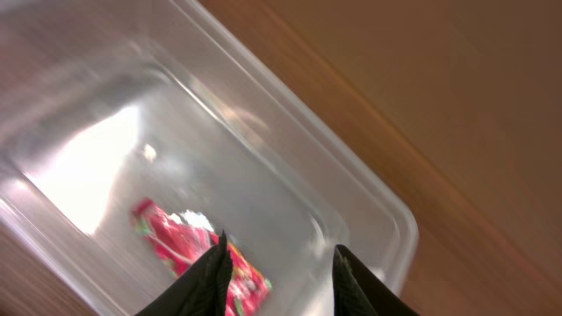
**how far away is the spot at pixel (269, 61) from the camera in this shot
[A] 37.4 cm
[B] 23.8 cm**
[A]

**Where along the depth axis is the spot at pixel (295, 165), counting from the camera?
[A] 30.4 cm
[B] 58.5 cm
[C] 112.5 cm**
[A]

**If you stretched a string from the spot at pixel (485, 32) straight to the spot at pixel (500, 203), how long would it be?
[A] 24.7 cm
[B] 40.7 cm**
[A]

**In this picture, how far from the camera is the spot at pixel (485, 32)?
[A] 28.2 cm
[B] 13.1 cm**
[A]

